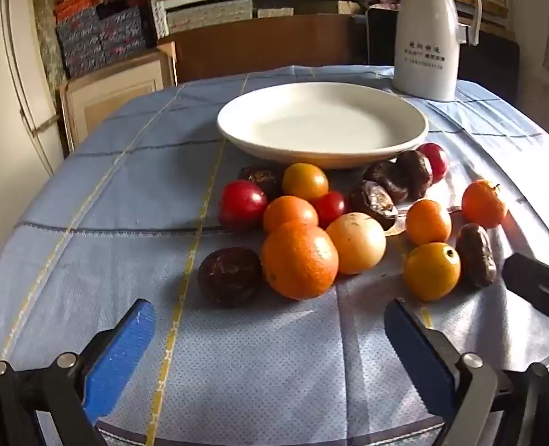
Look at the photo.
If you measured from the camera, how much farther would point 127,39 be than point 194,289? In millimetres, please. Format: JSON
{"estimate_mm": 830}
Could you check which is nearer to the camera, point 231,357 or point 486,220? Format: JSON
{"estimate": "point 231,357"}
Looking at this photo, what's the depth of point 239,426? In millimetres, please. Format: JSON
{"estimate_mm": 111}
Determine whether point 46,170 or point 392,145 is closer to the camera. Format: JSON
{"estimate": "point 392,145"}
